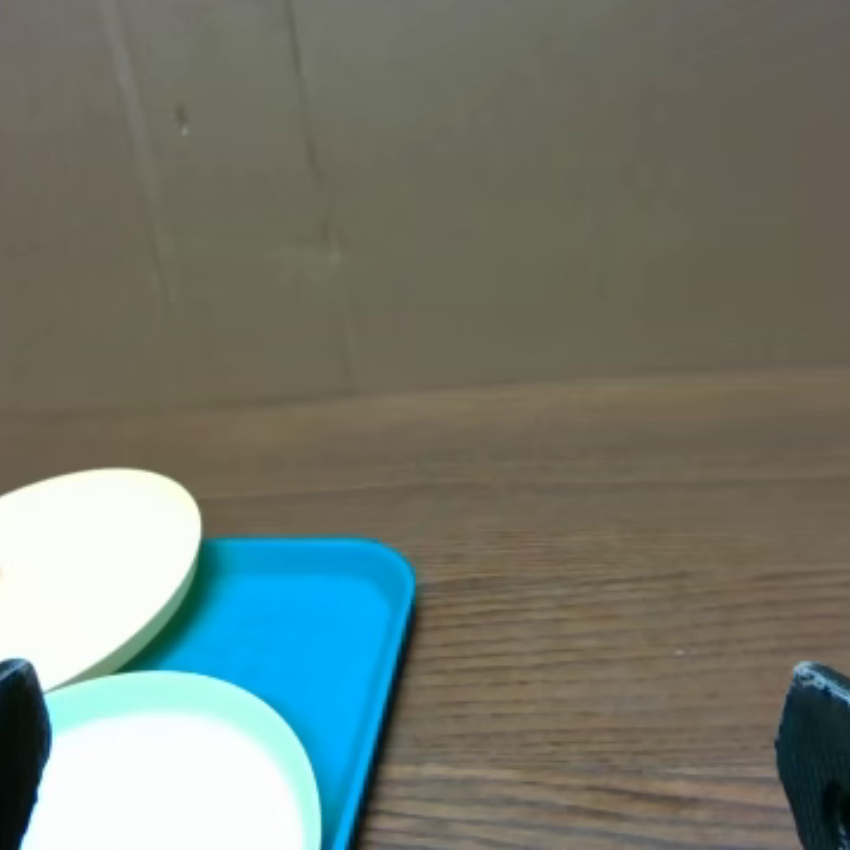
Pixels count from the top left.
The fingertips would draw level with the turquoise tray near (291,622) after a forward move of 241 mm.
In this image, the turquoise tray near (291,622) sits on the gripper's left.
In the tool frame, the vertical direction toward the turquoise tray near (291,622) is down.
